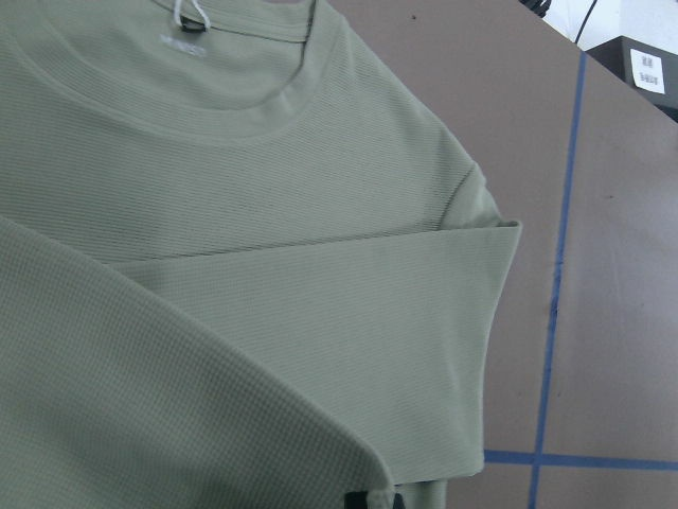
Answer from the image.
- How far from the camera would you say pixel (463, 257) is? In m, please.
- That's 0.378 meters.
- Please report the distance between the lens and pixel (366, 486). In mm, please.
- That's 157 millimeters.
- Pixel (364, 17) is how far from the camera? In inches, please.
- Depth: 14.3 inches.
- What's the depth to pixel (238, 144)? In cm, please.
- Maybe 30.4 centimeters.
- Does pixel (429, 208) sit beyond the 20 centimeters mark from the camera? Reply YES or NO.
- YES.
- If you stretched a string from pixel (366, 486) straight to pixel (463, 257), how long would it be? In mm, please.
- Just about 249 millimeters.
